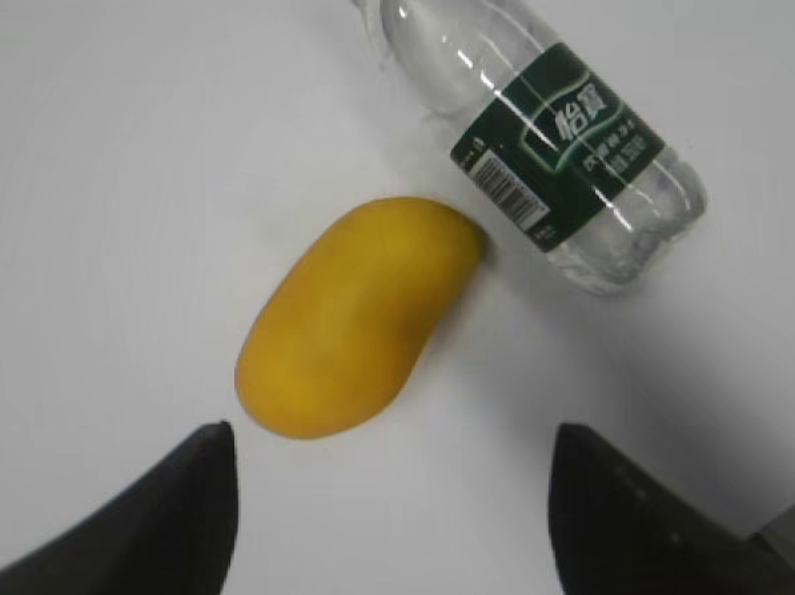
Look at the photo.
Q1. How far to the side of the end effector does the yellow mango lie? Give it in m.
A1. Left: 0.018 meters.

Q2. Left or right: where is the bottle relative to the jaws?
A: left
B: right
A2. B: right

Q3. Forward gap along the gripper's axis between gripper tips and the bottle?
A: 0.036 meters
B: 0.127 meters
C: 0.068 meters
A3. B: 0.127 meters

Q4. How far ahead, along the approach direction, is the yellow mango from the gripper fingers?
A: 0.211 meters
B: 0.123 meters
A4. B: 0.123 meters

